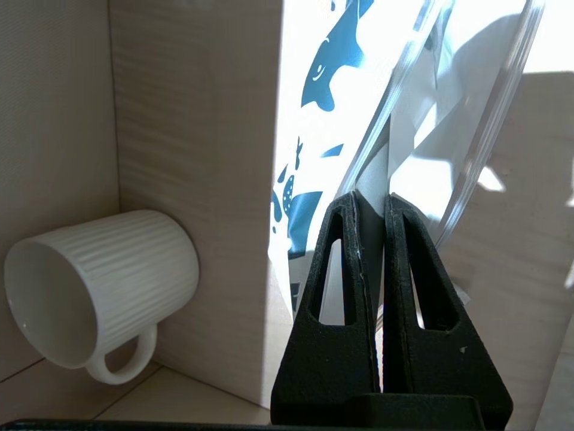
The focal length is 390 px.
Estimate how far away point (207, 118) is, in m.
0.281
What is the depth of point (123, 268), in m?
0.253
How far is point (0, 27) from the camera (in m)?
0.228
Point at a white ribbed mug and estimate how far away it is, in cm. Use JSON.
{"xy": [100, 276], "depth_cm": 23.8}
